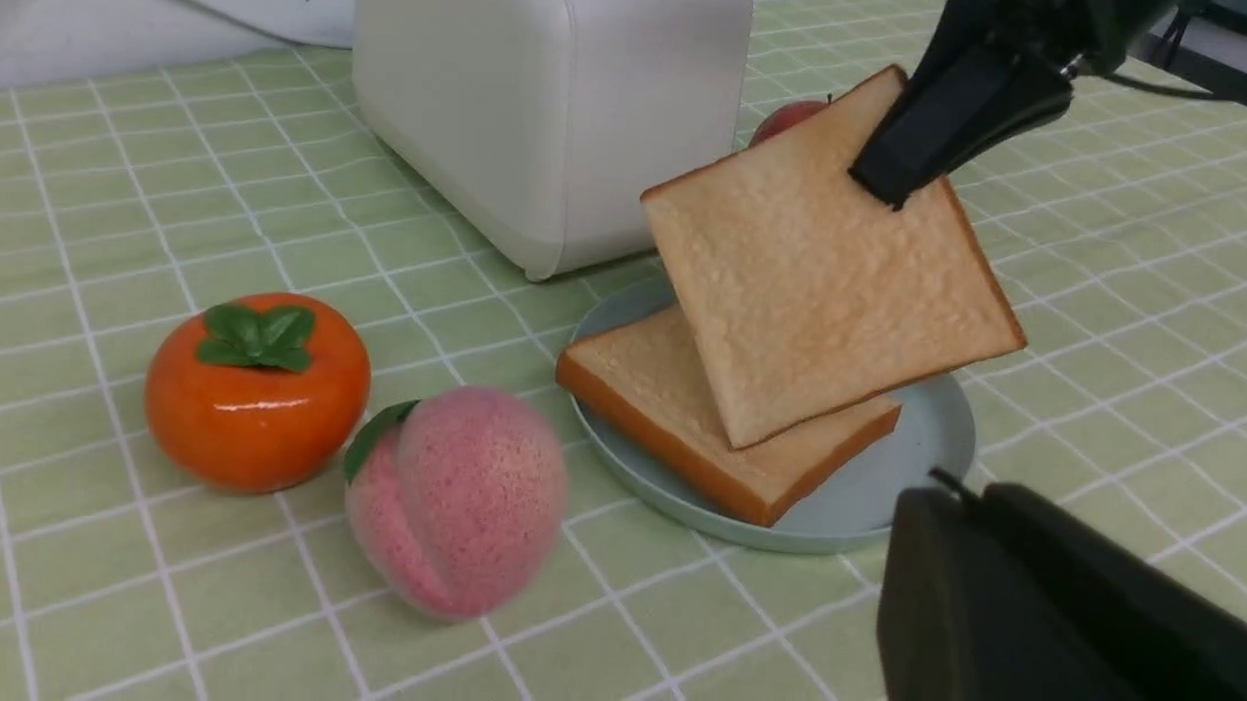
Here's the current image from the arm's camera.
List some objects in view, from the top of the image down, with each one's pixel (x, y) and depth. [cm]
red apple: [786, 117], 60.6 cm
orange persimmon: [255, 393], 38.7 cm
gray plate: [935, 427], 48.3 cm
pink peach: [458, 502], 34.4 cm

